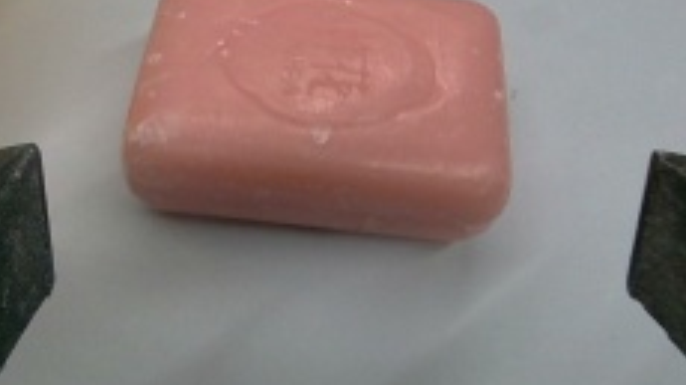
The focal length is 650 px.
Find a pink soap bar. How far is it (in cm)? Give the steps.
Pixel: (320, 105)
Endpoints: (139, 86), (504, 125)
Size in pixels = sqrt((504 - 139)**2 + (125 - 86)**2) = 367 px
Real size ~ 7.2 cm
Depth = focal length * real size / size in pixels = 650 * 7.2 / 367 = 12.8 cm
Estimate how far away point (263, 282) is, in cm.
13.6
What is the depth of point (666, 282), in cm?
8.3
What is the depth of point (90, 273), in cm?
13.6
